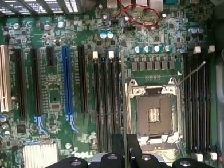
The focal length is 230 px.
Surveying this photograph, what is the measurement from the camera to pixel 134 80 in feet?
1.023

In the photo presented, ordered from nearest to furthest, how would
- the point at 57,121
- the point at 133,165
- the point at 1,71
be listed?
1. the point at 133,165
2. the point at 1,71
3. the point at 57,121

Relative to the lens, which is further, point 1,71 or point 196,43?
point 196,43

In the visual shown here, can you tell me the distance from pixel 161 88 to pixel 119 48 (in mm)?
81

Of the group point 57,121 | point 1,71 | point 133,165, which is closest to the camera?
point 133,165

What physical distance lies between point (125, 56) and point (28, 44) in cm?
13.0

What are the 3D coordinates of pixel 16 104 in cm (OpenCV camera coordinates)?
(-12.8, 2.8, 30.0)

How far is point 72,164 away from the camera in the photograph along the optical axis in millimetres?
103

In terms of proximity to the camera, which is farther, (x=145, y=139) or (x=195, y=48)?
(x=145, y=139)

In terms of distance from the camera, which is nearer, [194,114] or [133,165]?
[133,165]

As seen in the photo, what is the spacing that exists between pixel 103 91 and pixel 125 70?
4.2 cm

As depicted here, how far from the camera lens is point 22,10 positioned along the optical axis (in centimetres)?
26.6

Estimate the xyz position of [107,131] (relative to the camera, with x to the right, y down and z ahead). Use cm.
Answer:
(-0.6, 6.5, 31.2)

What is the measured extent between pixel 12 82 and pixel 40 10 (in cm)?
10.2

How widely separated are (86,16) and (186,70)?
0.155 meters

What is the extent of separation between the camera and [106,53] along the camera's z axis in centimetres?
30.5

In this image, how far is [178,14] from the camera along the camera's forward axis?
12.23 inches

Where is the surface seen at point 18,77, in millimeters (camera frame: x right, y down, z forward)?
(-121, -9, 289)

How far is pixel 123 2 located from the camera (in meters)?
0.288

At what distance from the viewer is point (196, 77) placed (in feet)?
1.042

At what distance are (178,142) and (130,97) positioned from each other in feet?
0.306

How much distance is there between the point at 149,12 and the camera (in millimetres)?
291

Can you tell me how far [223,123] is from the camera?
31.5 centimetres
